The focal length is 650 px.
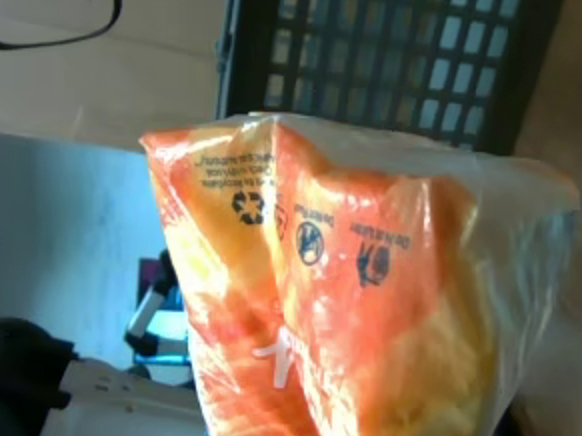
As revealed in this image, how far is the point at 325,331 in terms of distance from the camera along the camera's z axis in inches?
2.96

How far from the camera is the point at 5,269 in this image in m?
2.69

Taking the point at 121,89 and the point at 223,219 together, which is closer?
the point at 223,219

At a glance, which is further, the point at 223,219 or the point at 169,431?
the point at 169,431

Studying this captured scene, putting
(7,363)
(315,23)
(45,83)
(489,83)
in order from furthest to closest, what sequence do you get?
(45,83) → (489,83) → (315,23) → (7,363)

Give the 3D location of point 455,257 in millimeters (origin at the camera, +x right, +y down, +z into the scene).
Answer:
(18, 4, 68)

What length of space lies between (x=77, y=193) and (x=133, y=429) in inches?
91.47

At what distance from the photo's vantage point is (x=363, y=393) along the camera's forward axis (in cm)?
7.2

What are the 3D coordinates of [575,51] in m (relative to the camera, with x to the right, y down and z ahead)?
(0.236, -0.140, 0.516)

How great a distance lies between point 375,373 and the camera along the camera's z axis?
0.07m

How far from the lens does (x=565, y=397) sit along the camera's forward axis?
1.509ft

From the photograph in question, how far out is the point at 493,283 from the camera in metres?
0.07

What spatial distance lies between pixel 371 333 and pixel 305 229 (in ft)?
0.05

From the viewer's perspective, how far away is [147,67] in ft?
4.20

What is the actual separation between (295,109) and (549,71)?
0.23 metres

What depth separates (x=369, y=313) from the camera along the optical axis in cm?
7.1

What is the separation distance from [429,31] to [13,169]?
234.5 centimetres

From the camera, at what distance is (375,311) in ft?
0.23

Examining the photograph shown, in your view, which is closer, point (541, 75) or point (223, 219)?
point (223, 219)

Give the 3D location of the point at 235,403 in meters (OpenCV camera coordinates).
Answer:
(-0.008, 0.029, 0.104)

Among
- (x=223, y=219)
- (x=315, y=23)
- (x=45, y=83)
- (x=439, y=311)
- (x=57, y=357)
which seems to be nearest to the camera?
(x=439, y=311)
